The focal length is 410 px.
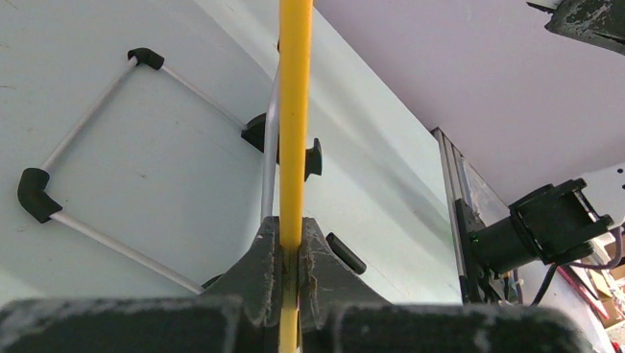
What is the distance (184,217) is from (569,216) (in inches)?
17.08

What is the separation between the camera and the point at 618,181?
45.8 centimetres

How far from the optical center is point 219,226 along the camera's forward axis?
26.2 cm

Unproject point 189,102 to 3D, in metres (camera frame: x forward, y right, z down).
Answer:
(0.308, -0.093, -0.056)

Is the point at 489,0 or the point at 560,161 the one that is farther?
the point at 560,161

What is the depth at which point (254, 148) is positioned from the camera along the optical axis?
33.8 centimetres

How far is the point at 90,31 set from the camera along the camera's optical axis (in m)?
0.271

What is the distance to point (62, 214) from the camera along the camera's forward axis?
0.625 feet

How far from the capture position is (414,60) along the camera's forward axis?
0.741m

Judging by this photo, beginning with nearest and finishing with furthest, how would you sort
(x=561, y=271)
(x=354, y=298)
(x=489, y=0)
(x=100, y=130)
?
1. (x=354, y=298)
2. (x=100, y=130)
3. (x=489, y=0)
4. (x=561, y=271)

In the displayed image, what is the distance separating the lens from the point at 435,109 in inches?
31.08

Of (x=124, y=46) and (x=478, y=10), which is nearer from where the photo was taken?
(x=124, y=46)

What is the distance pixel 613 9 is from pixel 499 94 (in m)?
0.652

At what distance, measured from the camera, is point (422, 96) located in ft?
2.550

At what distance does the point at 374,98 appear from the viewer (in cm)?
64.4

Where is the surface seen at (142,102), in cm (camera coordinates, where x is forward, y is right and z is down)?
(27.1, -11.4, -5.0)

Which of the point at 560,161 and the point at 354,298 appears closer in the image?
the point at 354,298

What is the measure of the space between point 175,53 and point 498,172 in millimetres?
713

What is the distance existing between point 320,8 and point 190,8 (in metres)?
0.372

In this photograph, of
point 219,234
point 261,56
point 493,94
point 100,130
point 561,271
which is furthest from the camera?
point 561,271

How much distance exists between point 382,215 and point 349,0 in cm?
42.3

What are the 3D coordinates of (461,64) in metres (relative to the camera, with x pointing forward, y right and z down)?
(0.732, 0.261, -0.197)

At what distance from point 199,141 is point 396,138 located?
1.262 feet
